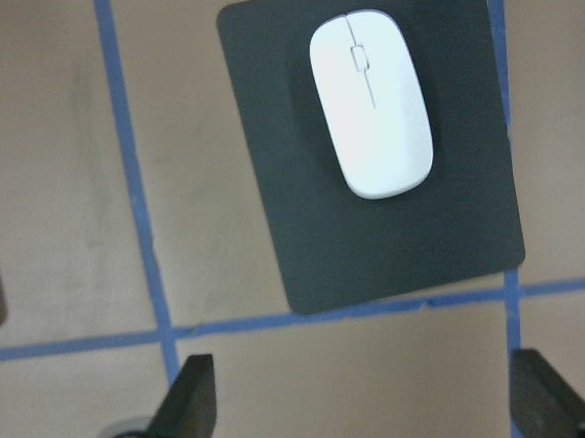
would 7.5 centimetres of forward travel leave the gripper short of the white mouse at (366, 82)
yes
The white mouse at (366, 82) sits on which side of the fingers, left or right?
Right, as far as I can tell.
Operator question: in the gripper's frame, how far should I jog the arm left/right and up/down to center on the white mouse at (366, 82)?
You'd move 1.3 centimetres right and 10.5 centimetres up.
